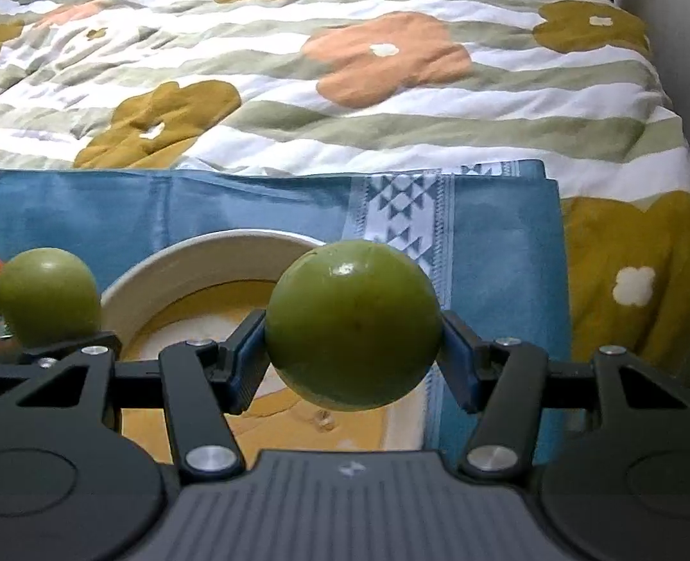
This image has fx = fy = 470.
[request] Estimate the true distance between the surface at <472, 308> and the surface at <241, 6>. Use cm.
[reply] 92.7
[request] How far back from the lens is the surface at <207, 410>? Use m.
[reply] 0.075
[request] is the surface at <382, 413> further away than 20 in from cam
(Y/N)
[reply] N
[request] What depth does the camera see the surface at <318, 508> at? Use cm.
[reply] 5.3
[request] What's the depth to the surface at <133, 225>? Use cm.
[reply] 34.0
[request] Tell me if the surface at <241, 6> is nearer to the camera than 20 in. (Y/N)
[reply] N
